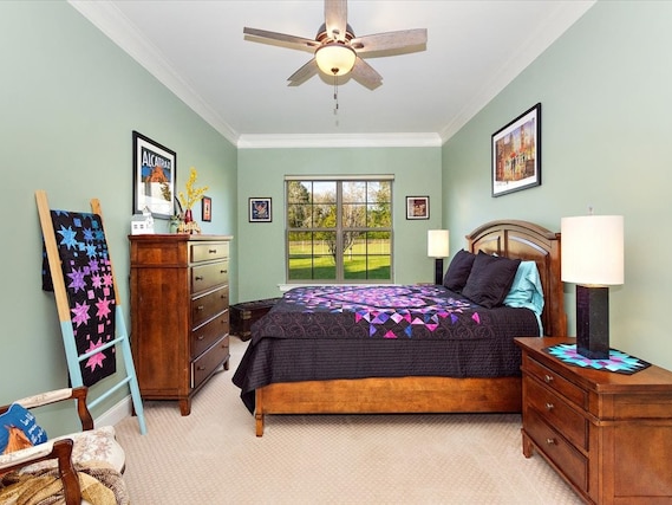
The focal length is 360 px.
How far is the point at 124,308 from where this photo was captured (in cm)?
270

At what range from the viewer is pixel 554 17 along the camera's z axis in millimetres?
2475

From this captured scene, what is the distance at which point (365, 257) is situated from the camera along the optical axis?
5.56 m

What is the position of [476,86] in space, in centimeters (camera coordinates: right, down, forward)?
(144, -170, 367)

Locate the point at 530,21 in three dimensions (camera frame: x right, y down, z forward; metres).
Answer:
(1.40, -1.66, 2.57)

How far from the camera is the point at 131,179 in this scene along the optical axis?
2.79m

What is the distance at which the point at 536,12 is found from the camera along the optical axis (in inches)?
96.9

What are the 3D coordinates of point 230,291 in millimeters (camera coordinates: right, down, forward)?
(-1501, 558, 5121)

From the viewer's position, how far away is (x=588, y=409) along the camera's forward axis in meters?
1.54

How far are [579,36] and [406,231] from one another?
3315 millimetres

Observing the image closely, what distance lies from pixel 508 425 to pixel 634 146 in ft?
6.26

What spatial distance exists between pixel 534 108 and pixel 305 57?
193 centimetres

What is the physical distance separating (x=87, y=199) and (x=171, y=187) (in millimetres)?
1050

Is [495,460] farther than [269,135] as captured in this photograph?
No

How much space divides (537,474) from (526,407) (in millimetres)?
339

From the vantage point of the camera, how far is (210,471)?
2027 millimetres

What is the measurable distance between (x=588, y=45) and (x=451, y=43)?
96 centimetres

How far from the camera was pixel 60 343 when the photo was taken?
7.02 ft

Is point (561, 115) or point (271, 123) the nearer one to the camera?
point (561, 115)

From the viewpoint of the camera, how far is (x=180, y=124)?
3.57 meters

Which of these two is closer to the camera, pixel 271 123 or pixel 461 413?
pixel 461 413

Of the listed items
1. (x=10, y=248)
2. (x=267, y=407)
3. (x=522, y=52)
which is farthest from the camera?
(x=522, y=52)

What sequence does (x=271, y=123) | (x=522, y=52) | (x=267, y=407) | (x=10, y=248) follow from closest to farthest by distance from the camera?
(x=10, y=248), (x=267, y=407), (x=522, y=52), (x=271, y=123)
